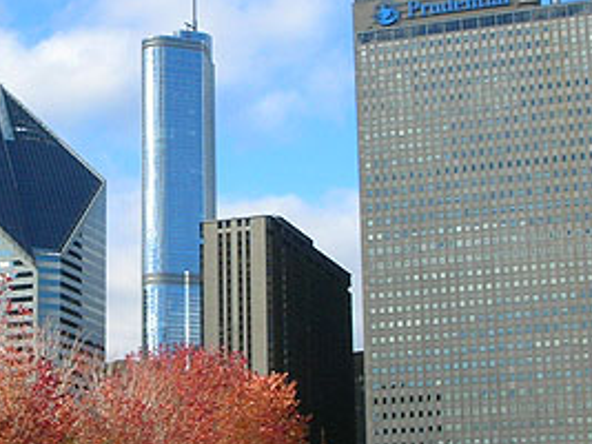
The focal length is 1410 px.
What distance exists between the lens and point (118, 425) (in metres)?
54.9

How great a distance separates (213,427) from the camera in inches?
2490

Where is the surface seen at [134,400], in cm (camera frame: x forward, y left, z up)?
(5901, 678, -750)

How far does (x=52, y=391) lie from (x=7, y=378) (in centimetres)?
177

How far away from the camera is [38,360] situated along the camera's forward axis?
55863 mm

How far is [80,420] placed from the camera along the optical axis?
54.8 metres

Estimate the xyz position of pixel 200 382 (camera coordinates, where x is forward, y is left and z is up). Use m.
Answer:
(68.12, 4.60, -7.75)

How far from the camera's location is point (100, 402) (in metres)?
59.3

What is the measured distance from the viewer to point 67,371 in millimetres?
59182

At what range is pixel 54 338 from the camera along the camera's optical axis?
69.8 m

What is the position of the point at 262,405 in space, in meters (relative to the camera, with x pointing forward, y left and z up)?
(68.77, 1.64, -8.85)

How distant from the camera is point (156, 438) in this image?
56.3 meters

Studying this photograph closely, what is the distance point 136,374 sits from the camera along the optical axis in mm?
65845
